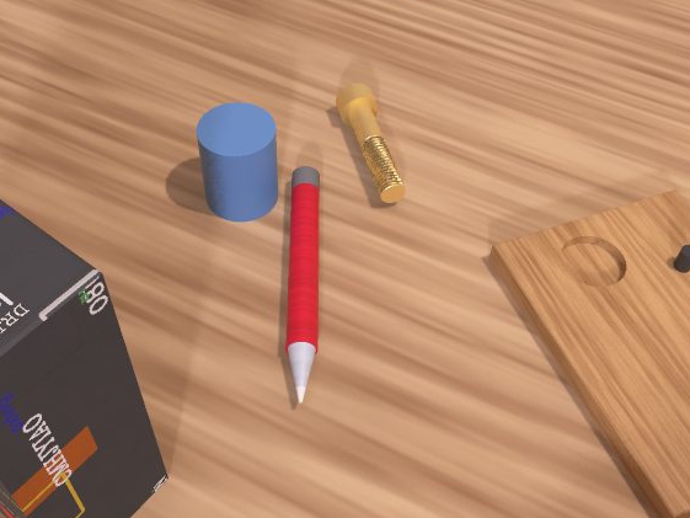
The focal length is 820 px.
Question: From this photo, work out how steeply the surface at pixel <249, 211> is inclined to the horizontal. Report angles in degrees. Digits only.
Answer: 90

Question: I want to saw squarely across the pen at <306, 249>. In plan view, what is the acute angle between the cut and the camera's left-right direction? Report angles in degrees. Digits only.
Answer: 3

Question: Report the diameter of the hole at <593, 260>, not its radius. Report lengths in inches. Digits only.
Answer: 0.9

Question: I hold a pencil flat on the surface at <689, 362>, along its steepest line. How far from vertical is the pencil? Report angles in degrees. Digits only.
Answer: 90

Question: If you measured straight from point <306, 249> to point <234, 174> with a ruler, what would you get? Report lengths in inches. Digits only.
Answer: 1.4

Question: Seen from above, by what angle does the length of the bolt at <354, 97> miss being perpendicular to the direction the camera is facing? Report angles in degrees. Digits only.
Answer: 75

